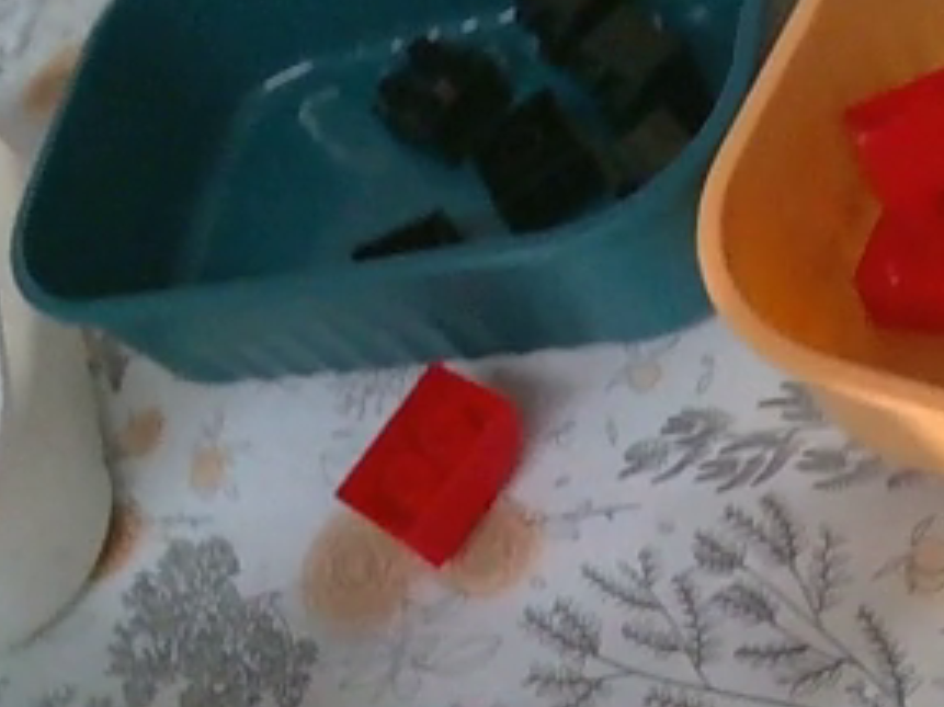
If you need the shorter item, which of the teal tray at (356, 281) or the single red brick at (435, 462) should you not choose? the teal tray
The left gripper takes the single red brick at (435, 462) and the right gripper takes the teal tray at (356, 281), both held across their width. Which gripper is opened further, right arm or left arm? right arm
